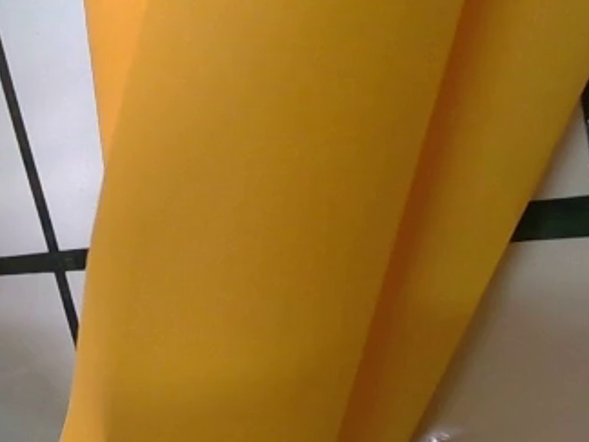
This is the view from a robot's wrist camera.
Q: I'd like the distance from the camera to the paper at <293, 170>.
1) 13.4 centimeters 2) 4.0 centimeters 3) 7.3 centimeters 4) 24.5 centimeters
A: 3
Q: From this vantage point, how far off is the spot at <2, 73>?
1) 20.4 centimeters 2) 12.9 centimeters 3) 5.1 centimeters 4) 8.1 centimeters
A: 2
Q: Depth of the spot at <542, 82> from the viewer?
1) 6.8 centimeters 2) 1.9 centimeters 3) 2.9 centimeters 4) 4.4 centimeters
A: 1
Q: Quick one: depth of the spot at <279, 417>?
1) 16.4 centimeters 2) 4.2 centimeters 3) 8.3 centimeters
A: 3
Q: I want to know how far the spot at <2, 73> is from the paper at <293, 170>.
1) 4.2 centimeters 2) 8.1 centimeters
A: 2
Q: How far does the spot at <426, 331> lie from the point of view of this shot?
1) 5.7 centimeters 2) 8.1 centimeters
A: 2
Q: Tell me the depth offset from the spot at <460, 110> to the spot at <19, 401>.
1) 1.7 centimeters 2) 2.9 centimeters 3) 5.0 centimeters 4) 8.7 centimeters
A: 4
